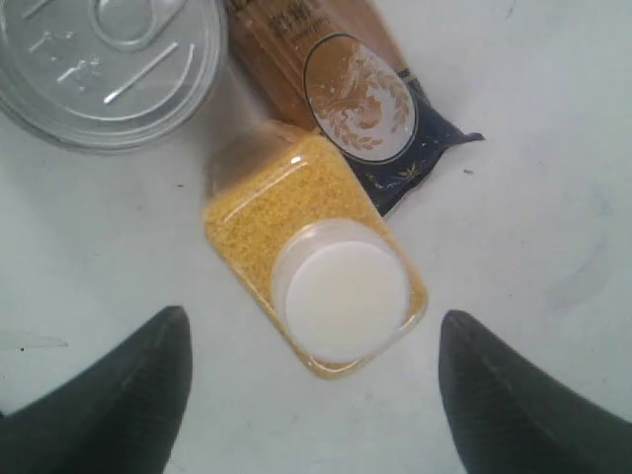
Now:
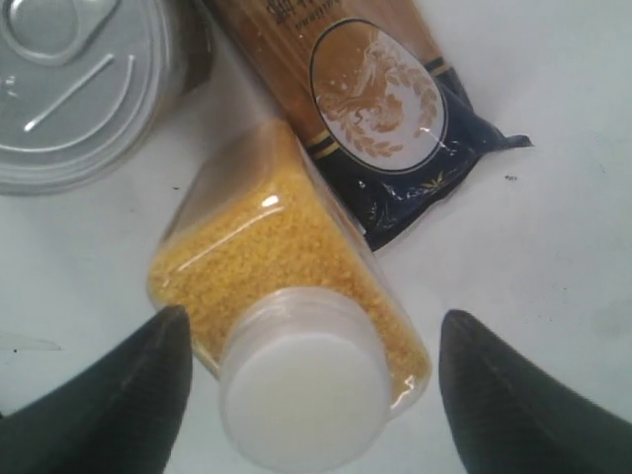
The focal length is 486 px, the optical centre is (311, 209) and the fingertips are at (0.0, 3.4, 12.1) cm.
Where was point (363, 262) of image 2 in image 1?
[372, 210]
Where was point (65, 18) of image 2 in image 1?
[141, 12]
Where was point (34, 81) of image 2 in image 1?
[113, 63]
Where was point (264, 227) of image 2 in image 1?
[297, 179]
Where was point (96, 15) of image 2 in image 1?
[168, 11]
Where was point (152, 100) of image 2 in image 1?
[209, 80]
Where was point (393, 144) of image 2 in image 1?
[374, 139]
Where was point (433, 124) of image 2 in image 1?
[406, 121]
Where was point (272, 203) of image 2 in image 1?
[301, 160]
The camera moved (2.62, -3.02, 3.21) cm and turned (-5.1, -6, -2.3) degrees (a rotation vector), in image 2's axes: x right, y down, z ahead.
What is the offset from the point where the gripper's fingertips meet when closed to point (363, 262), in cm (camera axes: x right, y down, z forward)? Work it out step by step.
Match in image 1: (372, 210)
Lens distortion: small
Without the rotation = (372, 210) rotated by (5.1, 6, 2.3) degrees = (426, 170)
Shift in y = 170 - 262 = -92 px
Pixels from centre = 170 - 209 = -39 px
Depth = (focal length * move down - pixels from centre * move ahead) / shift = (486 * (-3.02) - (-39) * 3.21) / (-92) = (-1467.72 - (-125.19)) / (-92) = -1342.53 / (-92) = 14.6 cm
Right of the camera = (x - centre x) * depth / focal length = (363 - 311) * 14.6 / 486 = 1.6 cm
Down from the camera = (y - centre y) * depth / focal length = (262 - 209) * 14.6 / 486 = 1.6 cm
From the fingertips = (right, down, depth) - fingertips = (1.6, 1.6, 14.6) - (0.0, 3.4, 12.1) = (1.6, -1.8, 2.5) cm
If I closed now, would that point be between the fingertips? no
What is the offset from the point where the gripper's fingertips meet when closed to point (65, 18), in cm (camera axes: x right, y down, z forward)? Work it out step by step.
Match in image 1: (141, 12)
Lens distortion: small
Without the rotation = (141, 12) rotated by (5.1, 6, 2.3) degrees = (199, -39)
Shift in x = 199 - 65 = 134 px
Pixels from centre = 199 - 311 = -112 px
Depth = (focal length * move right - pixels from centre * move ahead) / shift = (486 * 2.62 - (-112) * 3.21) / 134 = (1273.32 - (-359.52)) / 134 = 1632.84 / 134 = 12.2 cm
Right of the camera = (x - centre x) * depth / focal length = (65 - 311) * 12.2 / 486 = -6.2 cm
Down from the camera = (y - centre y) * depth / focal length = (18 - 209) * 12.2 / 486 = -4.8 cm
From the fingertips = (right, down, depth) - fingertips = (-6.2, -4.8, 12.2) - (0.0, 3.4, 12.1) = (-6.2, -8.2, 0.1) cm
If I closed now, would that point be between the fingertips? no
